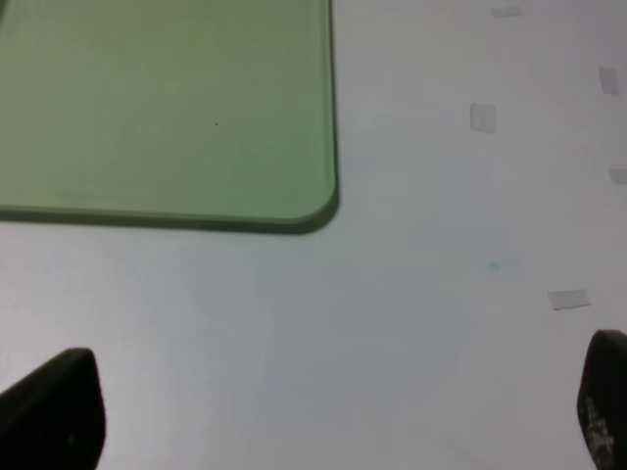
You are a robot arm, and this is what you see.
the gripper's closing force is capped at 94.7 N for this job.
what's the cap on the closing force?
94.7 N
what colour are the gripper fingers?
black
Could you check which is nearer to the camera, the point at <304, 355> or the tray at <167, 97>?
the point at <304, 355>
What's the difference between how far the point at <257, 181> is and how far the point at <357, 433> is from the camera? Round it.
9 cm
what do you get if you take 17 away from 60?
taking 17 away from 60 leaves 43.
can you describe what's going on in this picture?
a flat green tray-like object with a raised rim and rounded corner sits at the upper left of a pale surface. a few small grey patches are scattered on the right side, and dark gripper fingers poke in at the bottom corners.
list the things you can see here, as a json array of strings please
["green tray", "pale table surface", "small grey patches", "two dark gripper fingers"]
